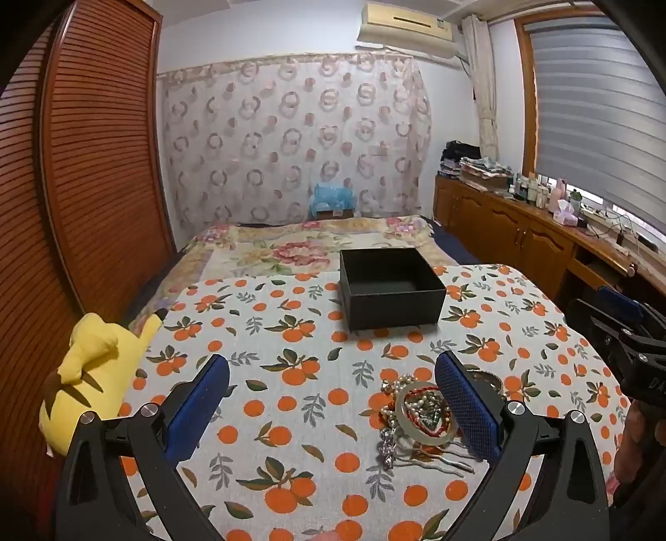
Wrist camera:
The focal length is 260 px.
The camera sees the spot at pixel <508, 294> at a depth of 38 cm.
The 3D distance between the spot at pixel <170, 196> and the spot at pixel <167, 159> comes to 34 cm.
Of the spot at pixel <170, 196> and the spot at pixel <538, 174>, the one farther from the camera is the spot at pixel <170, 196>.
The camera sees the spot at pixel <292, 390> at a depth of 25 cm.
The distance between the camera and the spot at pixel <297, 117> comes out to 174 cm.
The spot at pixel <277, 335> sits 32 cm from the camera.
The z-distance from the camera to the spot at pixel <167, 159> is 168 cm.
